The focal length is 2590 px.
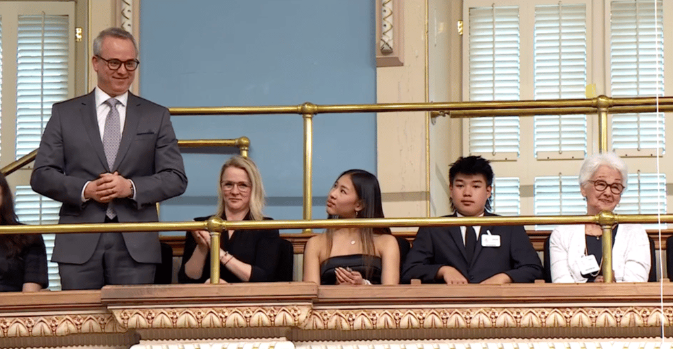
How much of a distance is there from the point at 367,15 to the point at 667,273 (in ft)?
11.7

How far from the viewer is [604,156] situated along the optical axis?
11.1 metres

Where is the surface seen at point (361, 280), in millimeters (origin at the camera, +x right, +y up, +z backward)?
(101, -424, -10318)

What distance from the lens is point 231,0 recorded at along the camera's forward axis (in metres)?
14.2

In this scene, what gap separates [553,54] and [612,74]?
1.23ft

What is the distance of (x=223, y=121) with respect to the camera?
14047 millimetres

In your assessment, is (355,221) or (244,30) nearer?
(355,221)

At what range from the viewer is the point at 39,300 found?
973cm

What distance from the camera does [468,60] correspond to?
596 inches

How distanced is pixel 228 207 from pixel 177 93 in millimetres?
2914

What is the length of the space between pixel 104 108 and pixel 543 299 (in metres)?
2.32

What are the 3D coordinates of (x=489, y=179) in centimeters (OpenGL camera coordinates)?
(68, -2, -1143)

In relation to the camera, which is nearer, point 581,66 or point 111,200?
point 111,200

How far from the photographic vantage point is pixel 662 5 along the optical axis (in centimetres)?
1487

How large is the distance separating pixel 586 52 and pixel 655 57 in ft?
1.42

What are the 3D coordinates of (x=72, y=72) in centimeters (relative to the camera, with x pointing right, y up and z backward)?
(-157, 61, -1546)

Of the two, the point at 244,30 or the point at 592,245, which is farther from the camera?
the point at 244,30

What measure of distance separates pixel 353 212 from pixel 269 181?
2.77 metres

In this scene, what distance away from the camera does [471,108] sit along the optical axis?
12.0m

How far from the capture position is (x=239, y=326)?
31.0 feet

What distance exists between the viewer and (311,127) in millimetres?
12023
